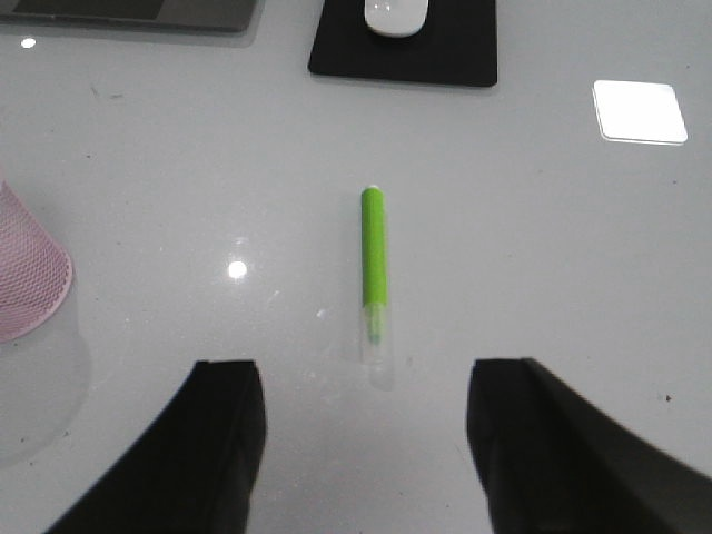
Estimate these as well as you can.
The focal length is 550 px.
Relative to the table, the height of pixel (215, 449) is 9.1 inches.
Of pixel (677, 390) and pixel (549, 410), pixel (549, 410) is higher.
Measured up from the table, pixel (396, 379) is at 0.0 inches.
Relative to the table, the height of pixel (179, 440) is 9.1 inches.
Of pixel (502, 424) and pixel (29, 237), pixel (502, 424) is higher.
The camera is 12.5 inches above the table.
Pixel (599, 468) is 9.4 inches above the table.
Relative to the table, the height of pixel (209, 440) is 9.1 inches.
